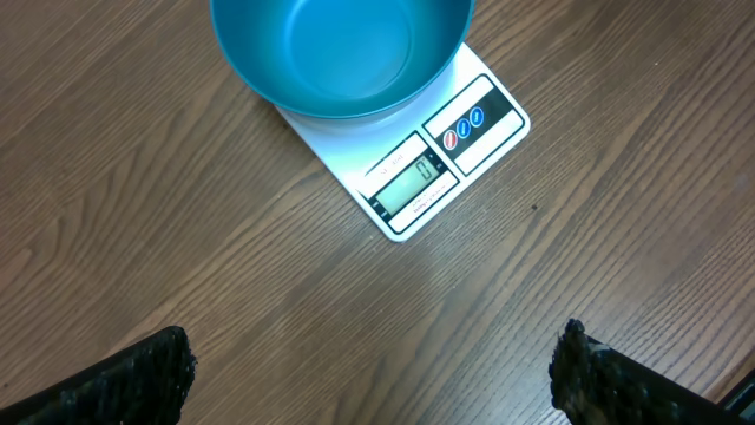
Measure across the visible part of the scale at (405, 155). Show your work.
Real size ≈ 15.2 cm
Opposite edges: (338, 178), (479, 58)
Size in the image = √((479 - 338)² + (178 - 58)²) = 185 px
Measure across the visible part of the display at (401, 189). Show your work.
Real size ≈ 5.2 cm
Opposite edges: (383, 206), (431, 164)
Size in the image = √((431 - 383)² + (206 - 164)²) = 64 px
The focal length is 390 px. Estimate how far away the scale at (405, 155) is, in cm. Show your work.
Depth = focal length × real size / size in the image = 390 × 15.2 / 185 = 32.0 cm
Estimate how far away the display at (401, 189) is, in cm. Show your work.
Depth = focal length × real size / size in the image = 390 × 5.2 / 64 = 31.7 cm
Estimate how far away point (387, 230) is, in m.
0.313
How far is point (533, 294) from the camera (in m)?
0.317
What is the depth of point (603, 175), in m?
0.322
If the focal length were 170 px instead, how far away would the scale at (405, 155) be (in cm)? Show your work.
Depth = focal length × real size / size in the image = 170 × 15.2 / 185 = 14.0 cm
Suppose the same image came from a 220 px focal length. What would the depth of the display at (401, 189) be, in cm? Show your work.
Depth = focal length × real size / size in the image = 220 × 5.2 / 64 = 17.9 cm
